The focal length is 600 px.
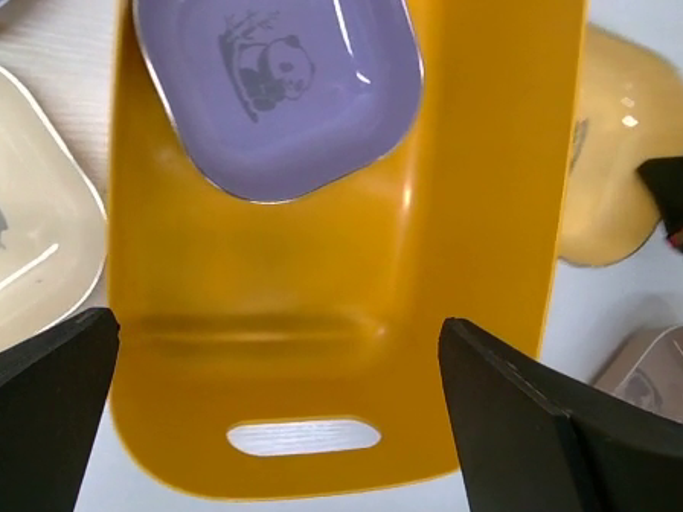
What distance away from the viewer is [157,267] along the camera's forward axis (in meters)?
0.331

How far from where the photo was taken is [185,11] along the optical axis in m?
0.305

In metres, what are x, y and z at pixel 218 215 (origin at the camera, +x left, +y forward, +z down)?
(0.071, 0.341, -0.023)

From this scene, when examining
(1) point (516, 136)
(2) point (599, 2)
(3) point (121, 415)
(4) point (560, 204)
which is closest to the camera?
(3) point (121, 415)

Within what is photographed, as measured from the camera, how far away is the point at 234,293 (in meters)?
0.352

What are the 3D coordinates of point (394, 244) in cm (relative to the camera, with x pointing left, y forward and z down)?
(-3.3, 39.1, -0.7)

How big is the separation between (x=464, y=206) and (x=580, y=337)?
0.190 m

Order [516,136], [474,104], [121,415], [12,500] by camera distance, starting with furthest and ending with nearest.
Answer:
[474,104] > [516,136] > [121,415] > [12,500]

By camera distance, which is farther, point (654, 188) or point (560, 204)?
point (654, 188)

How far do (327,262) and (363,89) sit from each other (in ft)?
0.348

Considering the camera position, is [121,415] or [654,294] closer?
[121,415]

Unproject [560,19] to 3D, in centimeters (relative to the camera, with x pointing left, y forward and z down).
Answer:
(-10.4, 29.3, -11.3)

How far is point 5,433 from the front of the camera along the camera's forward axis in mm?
92

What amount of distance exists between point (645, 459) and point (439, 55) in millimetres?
341

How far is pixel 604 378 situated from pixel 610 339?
0.032m

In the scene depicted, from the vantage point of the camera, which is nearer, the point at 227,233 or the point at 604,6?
the point at 227,233

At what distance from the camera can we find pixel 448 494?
1.455 ft

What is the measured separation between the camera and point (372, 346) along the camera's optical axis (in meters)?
0.391

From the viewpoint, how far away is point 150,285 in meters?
0.330

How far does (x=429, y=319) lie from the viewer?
36.8 centimetres

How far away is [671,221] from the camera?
37.6 cm

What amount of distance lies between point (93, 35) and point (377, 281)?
0.718ft

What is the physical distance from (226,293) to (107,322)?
0.206m
